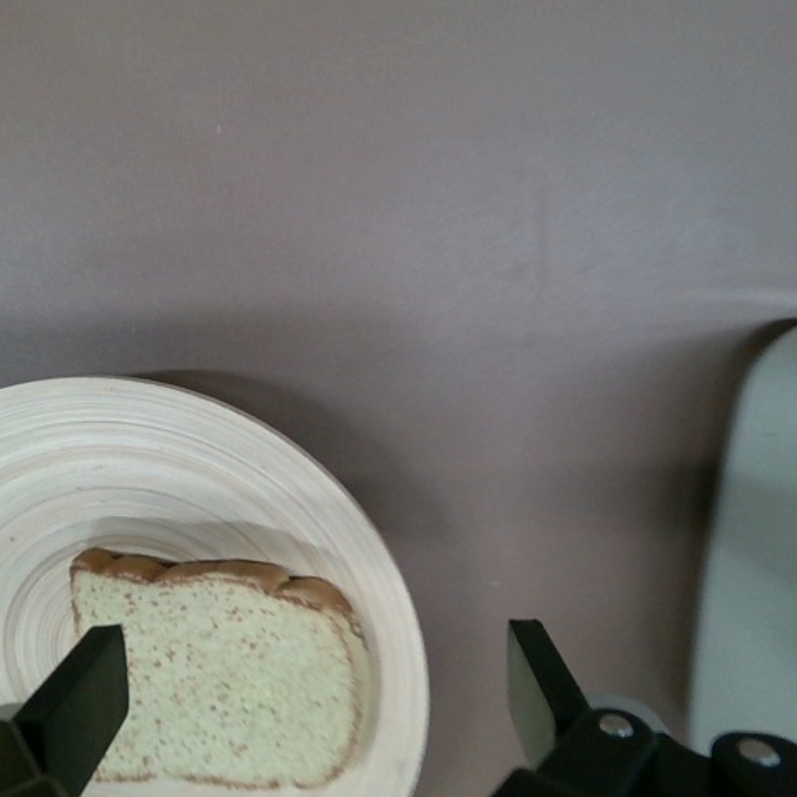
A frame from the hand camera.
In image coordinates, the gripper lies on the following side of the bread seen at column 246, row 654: right.
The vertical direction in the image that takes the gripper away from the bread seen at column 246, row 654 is up.
